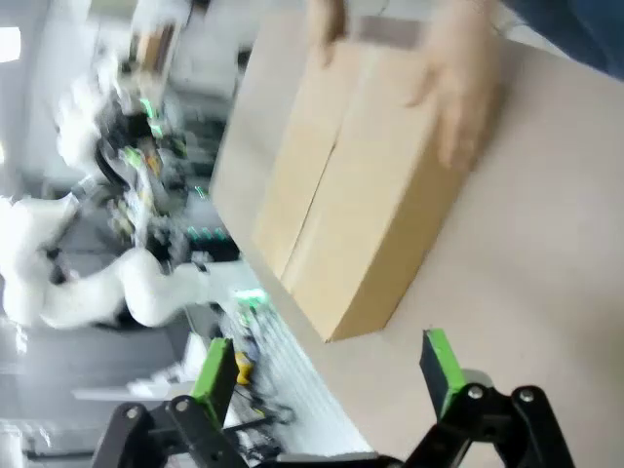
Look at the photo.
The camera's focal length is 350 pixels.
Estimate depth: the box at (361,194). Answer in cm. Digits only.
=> 38.8
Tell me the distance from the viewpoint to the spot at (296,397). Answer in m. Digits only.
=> 0.846
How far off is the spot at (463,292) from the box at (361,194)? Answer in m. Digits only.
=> 0.167
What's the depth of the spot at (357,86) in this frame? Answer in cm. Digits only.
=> 39.0
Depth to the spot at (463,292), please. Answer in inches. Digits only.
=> 15.3
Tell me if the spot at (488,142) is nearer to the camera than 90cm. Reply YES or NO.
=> YES
